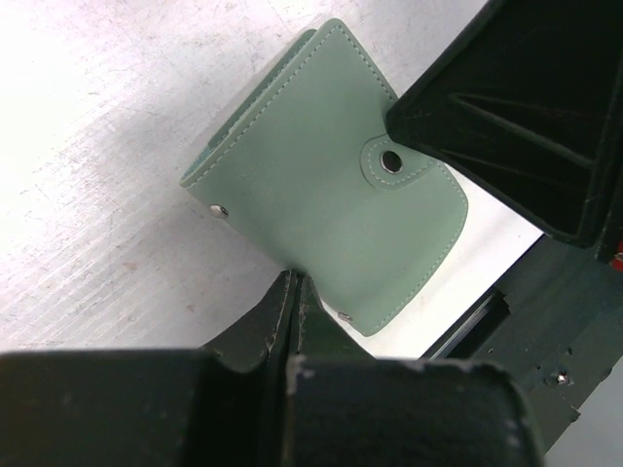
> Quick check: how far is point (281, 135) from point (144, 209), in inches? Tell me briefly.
A straight line from point (281, 135) to point (144, 209) would be 2.1 in long.
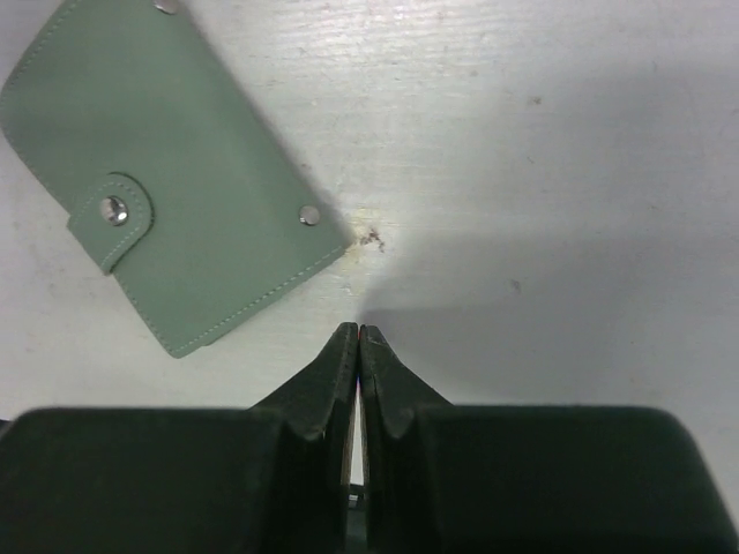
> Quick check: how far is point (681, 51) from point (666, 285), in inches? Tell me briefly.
A straight line from point (681, 51) to point (666, 285) would be 2.4 in long.
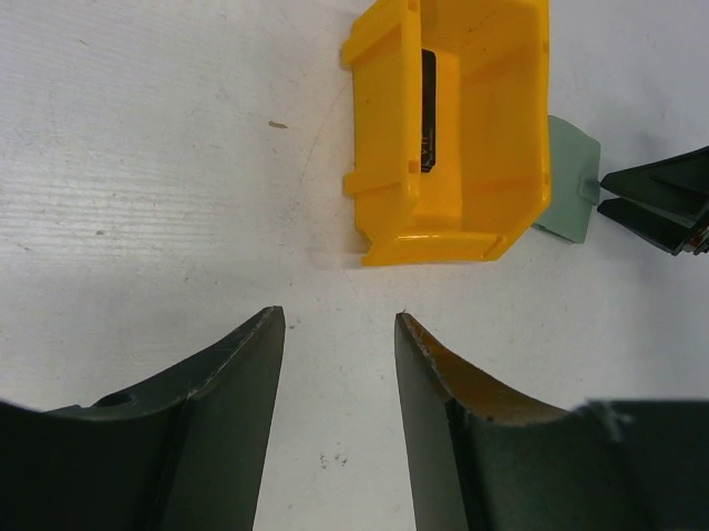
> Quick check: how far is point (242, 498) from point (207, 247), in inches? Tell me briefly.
A straight line from point (242, 498) to point (207, 247) would be 7.2 in long.
